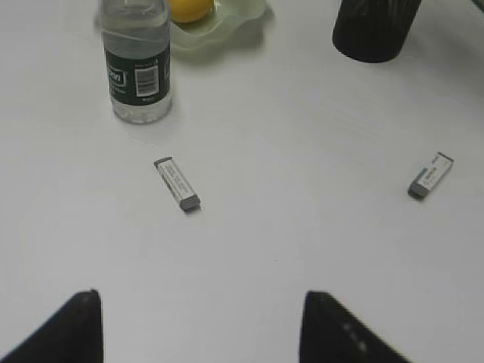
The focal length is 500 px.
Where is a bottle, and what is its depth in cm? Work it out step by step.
Pixel: (133, 4)
Opposite edges: (104, 45), (169, 44)
Apparent size = sqrt((169 - 104)^2 + (45 - 44)^2) = 65 px
Real size ≈ 5.6 cm
Distance = focal length * real size / apparent size = 500 * 5.6 / 65 = 43.1 cm
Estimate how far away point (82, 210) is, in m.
0.419
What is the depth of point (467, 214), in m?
0.426
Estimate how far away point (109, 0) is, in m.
0.404
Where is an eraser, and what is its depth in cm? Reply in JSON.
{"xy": [428, 177], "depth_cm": 43.8}
